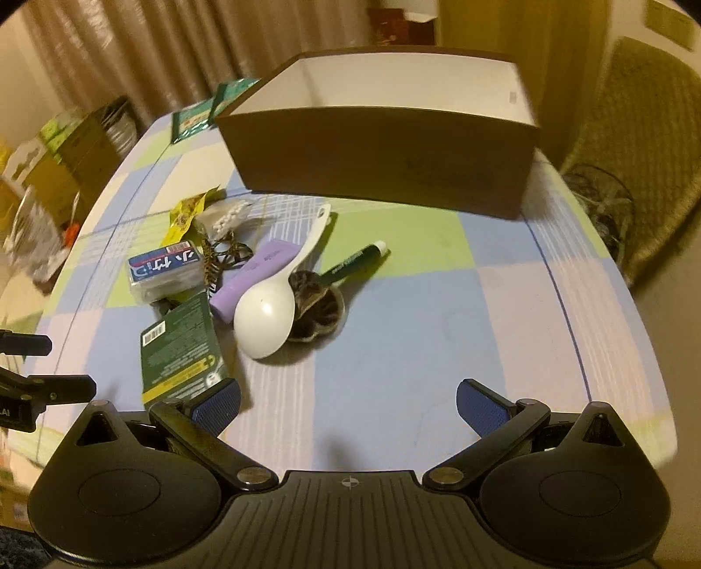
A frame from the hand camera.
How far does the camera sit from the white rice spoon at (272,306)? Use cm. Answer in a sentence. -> The white rice spoon at (272,306) appears at a camera distance of 27.0 cm.
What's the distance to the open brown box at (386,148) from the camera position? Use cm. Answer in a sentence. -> Along the camera's viewing axis, the open brown box at (386,148) is 32.2 cm out.
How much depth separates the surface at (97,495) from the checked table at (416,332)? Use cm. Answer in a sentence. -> The extra depth of the checked table at (416,332) over the surface at (97,495) is 25.7 cm.
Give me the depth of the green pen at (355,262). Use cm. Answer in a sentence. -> The distance from the camera to the green pen at (355,262) is 30.7 cm.
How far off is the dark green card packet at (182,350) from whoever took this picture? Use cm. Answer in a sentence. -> The z-distance from the camera to the dark green card packet at (182,350) is 26.7 cm.
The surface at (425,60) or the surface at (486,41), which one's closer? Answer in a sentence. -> For the surface at (486,41) versus the surface at (425,60), closer to the camera is the surface at (425,60).
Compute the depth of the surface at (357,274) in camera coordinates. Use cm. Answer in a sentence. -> From the lens, the surface at (357,274) is about 33.3 cm away.
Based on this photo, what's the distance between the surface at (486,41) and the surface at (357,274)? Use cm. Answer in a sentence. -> The surface at (486,41) and the surface at (357,274) are 68.8 cm apart.
